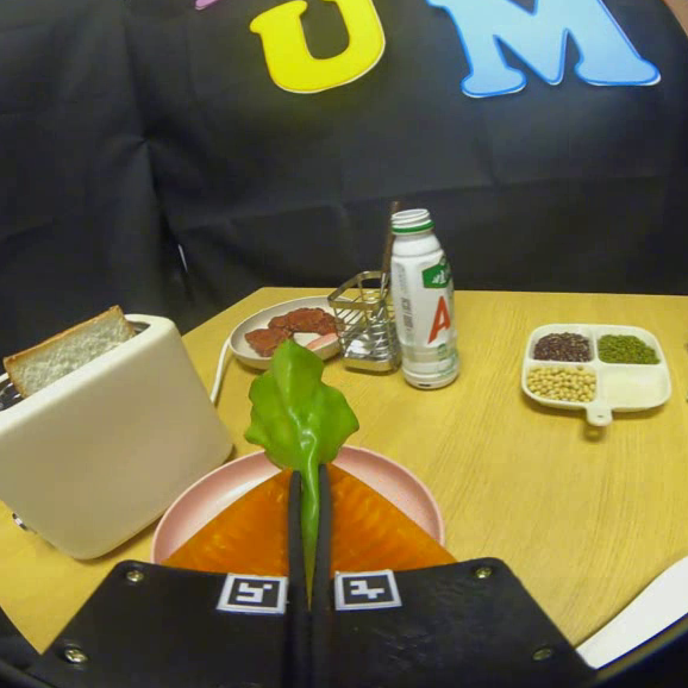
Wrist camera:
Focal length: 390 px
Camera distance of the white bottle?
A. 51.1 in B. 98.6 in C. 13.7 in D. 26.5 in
C. 13.7 in
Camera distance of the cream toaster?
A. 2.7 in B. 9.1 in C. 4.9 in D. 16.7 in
B. 9.1 in
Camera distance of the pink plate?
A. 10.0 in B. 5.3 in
A. 10.0 in
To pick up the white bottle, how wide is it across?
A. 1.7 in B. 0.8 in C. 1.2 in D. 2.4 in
D. 2.4 in
